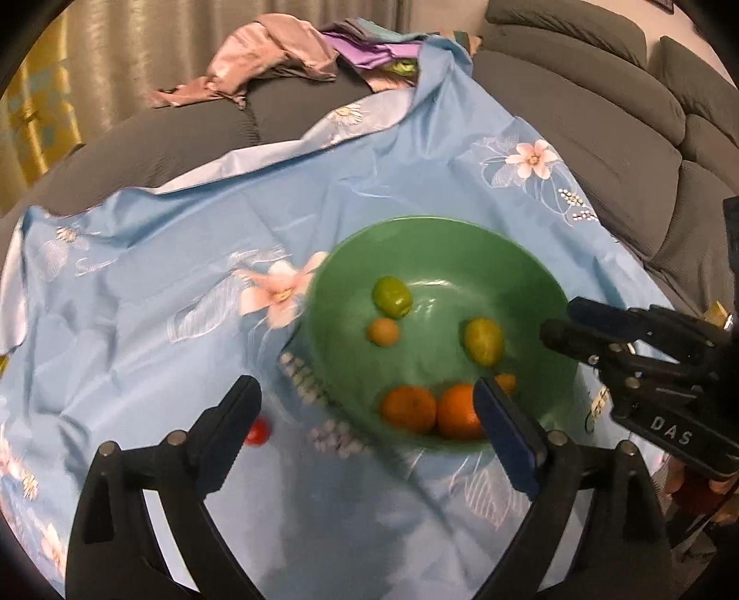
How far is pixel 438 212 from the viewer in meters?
0.40

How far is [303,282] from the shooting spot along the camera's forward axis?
0.847 ft

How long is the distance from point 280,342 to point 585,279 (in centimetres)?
41.8

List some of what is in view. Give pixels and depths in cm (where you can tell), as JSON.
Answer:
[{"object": "green fruit", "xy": [391, 297], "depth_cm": 26.1}, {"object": "grey sofa", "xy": [601, 116]}, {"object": "green bowl", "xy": [531, 277], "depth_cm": 22.9}, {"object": "blue flowered cloth", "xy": [185, 240], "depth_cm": 35.1}, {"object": "yellow-green fruit", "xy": [484, 342], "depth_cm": 22.5}, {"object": "small orange fruit", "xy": [382, 331], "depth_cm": 24.7}]

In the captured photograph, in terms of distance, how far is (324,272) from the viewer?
20.8cm

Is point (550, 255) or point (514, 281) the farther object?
point (550, 255)

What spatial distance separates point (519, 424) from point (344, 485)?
151 millimetres

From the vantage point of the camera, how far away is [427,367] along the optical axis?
0.796 ft

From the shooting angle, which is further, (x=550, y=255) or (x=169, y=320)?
(x=550, y=255)

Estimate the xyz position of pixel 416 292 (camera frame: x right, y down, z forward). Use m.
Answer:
(0.047, -0.010, 0.285)

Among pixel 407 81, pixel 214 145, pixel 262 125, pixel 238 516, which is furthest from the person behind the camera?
pixel 407 81

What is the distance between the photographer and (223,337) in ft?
0.80

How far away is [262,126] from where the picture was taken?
437 mm

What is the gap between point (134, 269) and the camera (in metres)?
0.31

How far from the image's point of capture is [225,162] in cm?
40.6

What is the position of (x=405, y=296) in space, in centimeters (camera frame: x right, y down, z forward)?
(3.3, -0.5, 26.3)

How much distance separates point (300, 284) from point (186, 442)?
0.20 meters

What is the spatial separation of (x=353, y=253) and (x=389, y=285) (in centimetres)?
5.0
